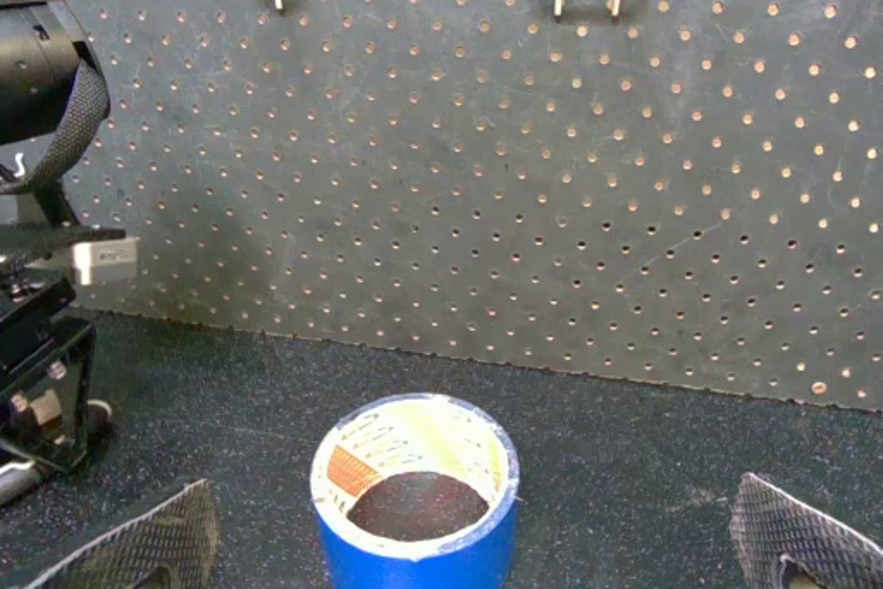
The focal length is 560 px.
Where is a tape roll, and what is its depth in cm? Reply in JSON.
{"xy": [412, 431], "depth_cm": 26.9}
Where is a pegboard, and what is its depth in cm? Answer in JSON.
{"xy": [687, 193], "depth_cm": 30.7}
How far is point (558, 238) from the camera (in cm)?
33.5
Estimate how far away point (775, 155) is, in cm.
28.8
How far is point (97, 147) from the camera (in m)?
0.382
